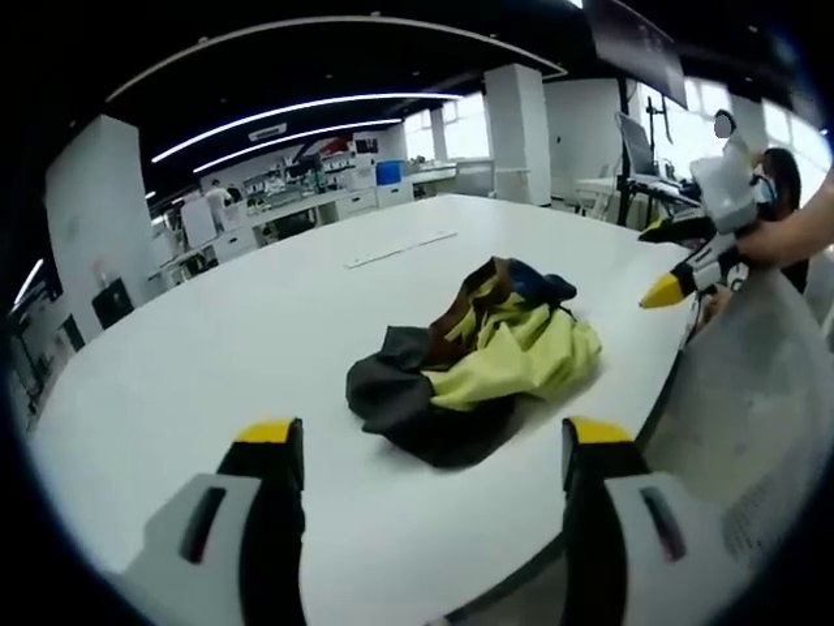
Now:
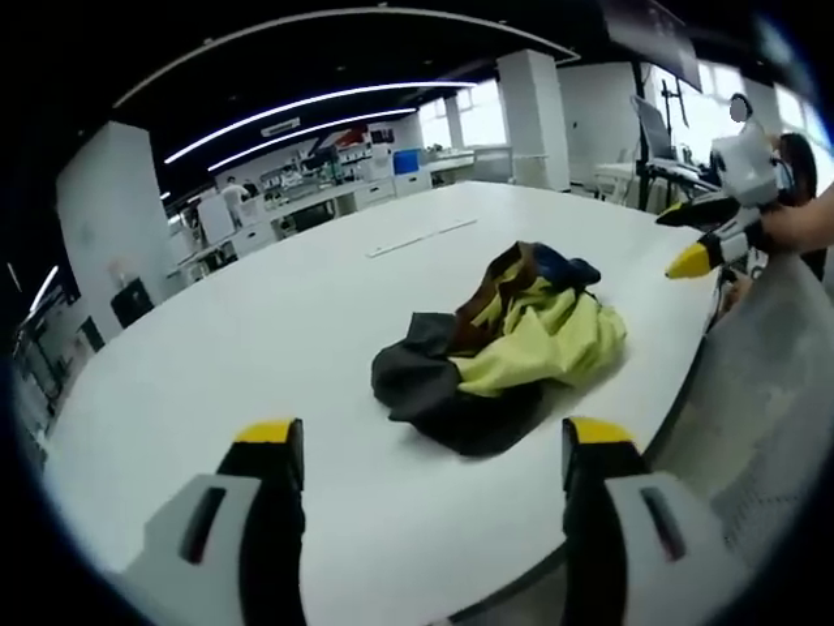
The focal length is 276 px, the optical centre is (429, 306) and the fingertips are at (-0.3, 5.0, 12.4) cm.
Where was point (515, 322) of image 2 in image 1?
[488, 337]
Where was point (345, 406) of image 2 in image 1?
[322, 415]
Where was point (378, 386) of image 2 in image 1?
[353, 398]
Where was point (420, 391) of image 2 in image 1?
[393, 404]
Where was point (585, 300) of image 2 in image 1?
[560, 315]
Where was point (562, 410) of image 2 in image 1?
[534, 423]
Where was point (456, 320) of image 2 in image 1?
[430, 334]
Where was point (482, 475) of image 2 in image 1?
[456, 486]
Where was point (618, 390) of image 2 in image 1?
[592, 403]
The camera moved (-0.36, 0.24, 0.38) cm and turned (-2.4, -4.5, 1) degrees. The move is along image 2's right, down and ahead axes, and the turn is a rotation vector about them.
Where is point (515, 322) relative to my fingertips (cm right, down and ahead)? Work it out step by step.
In image 1: (488, 337)
Lens distortion: small
With the camera's turn undone = (488, 337) rotated by (2.4, 4.5, -1) degrees = (511, 325)
Parallax in x = 511 - 515 = -4 px, too small to triangulate
Depth by eye ≈ 25.7 cm
Right of the camera ≈ 8.3 cm
Down from the camera ≈ 1.5 cm
Offset = (right, down, depth) - fingertips = (8.3, 1.5, 25.7) - (-0.3, 5.0, 12.4) = (8.6, -3.5, 13.3) cm
Between the fingers? no
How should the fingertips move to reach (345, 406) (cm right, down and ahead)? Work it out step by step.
In image 1: (322, 415)
Lens distortion: too large to triangulate
Depth by eye ≈ 25.3 cm
Right of the camera ≈ -8.3 cm
Down from the camera ≈ 9.9 cm
Offset = (right, down, depth) - fingertips = (-8.3, 9.9, 25.3) - (-0.3, 5.0, 12.4) = (-8.0, 4.9, 12.9) cm
Between the fingers? no
